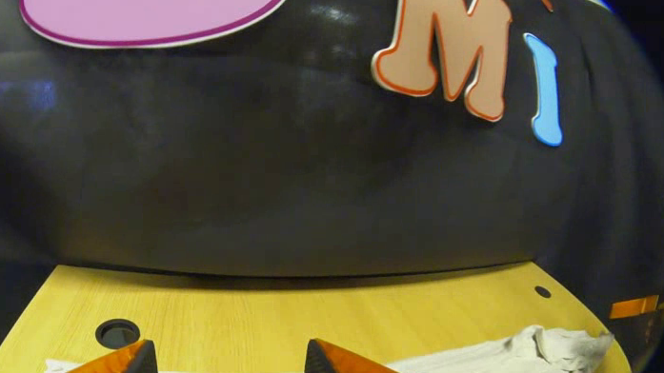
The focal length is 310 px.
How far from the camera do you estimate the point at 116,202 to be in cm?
27.2

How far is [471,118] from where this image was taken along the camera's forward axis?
1.346 ft

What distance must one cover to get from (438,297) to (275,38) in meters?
0.503

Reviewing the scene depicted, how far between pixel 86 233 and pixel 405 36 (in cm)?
46.8

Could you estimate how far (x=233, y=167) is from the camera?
310mm

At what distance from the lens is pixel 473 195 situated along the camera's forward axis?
1.574 ft

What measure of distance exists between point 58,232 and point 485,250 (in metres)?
0.735

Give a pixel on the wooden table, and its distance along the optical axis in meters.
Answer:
(244, 316), 0.341 meters

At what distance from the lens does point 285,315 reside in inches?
14.33

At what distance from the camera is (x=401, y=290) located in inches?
19.17

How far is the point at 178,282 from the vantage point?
0.368 m

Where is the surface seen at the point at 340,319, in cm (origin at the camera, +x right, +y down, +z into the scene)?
(2.2, 20.3, 38.4)

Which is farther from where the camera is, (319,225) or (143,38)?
(319,225)

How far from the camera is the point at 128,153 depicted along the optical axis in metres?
0.257

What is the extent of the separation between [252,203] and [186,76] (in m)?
0.175

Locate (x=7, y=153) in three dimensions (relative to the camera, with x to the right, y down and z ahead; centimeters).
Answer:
(-33.8, -5.7, 18.6)

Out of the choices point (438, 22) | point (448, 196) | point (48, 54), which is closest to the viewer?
point (48, 54)

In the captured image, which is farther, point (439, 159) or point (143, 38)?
point (439, 159)
